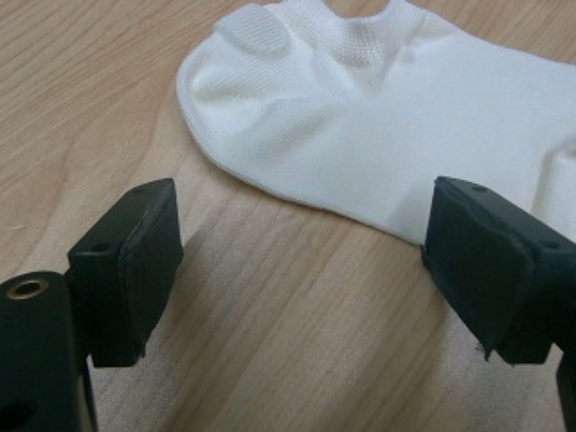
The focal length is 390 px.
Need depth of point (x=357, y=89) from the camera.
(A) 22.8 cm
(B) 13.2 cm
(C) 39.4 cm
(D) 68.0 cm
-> (B) 13.2 cm
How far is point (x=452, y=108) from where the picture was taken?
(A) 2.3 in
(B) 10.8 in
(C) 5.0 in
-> (C) 5.0 in
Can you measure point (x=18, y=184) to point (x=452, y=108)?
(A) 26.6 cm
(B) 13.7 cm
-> (B) 13.7 cm
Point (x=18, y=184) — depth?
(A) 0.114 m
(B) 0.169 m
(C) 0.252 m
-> (A) 0.114 m
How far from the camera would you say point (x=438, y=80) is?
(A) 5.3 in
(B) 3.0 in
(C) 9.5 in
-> (A) 5.3 in
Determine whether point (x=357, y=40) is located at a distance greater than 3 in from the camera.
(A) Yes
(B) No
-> (A) Yes
